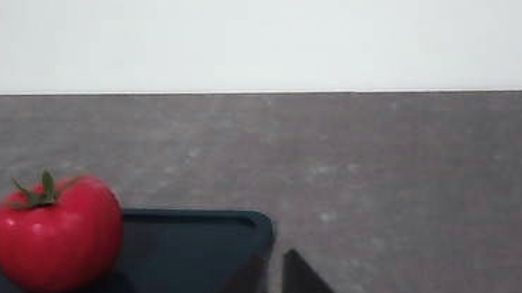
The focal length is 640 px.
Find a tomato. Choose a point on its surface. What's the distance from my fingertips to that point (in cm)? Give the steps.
Where the fingertips would meet: at (276, 273), depth ~ 12.3 cm
Tomato: at (56, 231), depth ~ 39.0 cm
Forward = object depth - fingertip depth = 39.0 - 12.3 = 26.7 cm
Right of the fingertips ~ -13.2 cm
Down from the fingertips ~ 3.8 cm
Distance = sqrt(forward**2 + right**2 + down**2) = sqrt(26.7**2 + (-13.2)**2 + 3.8**2) = 30.0 cm
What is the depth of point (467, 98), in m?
0.70
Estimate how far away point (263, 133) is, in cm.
64.7
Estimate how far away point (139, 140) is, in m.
0.65
